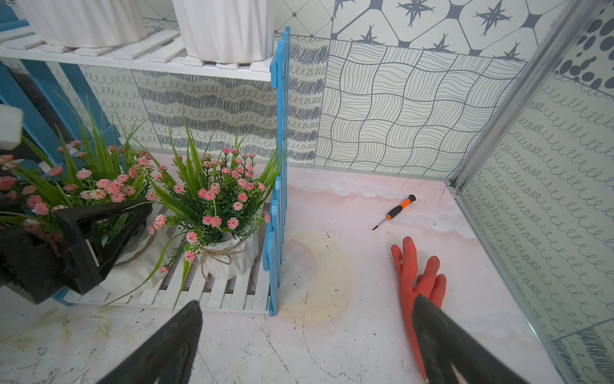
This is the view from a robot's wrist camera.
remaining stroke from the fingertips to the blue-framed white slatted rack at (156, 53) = 0.172 metres
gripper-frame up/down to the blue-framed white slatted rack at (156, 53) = 0.104 metres up
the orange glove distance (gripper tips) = 0.313 metres
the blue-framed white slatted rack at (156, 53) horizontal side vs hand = left
